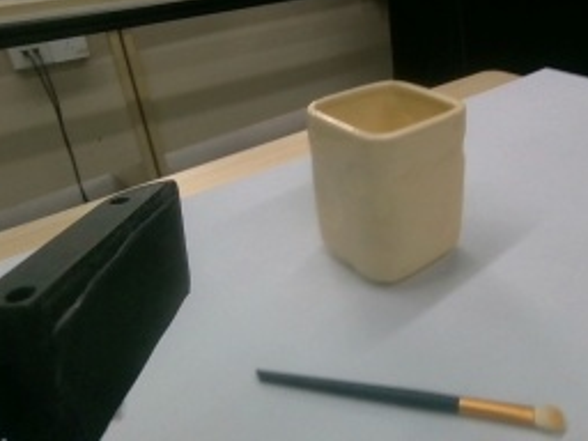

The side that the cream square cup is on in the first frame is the right.
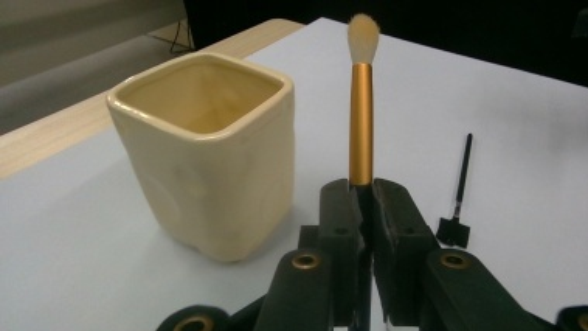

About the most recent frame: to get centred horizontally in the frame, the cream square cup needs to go right.
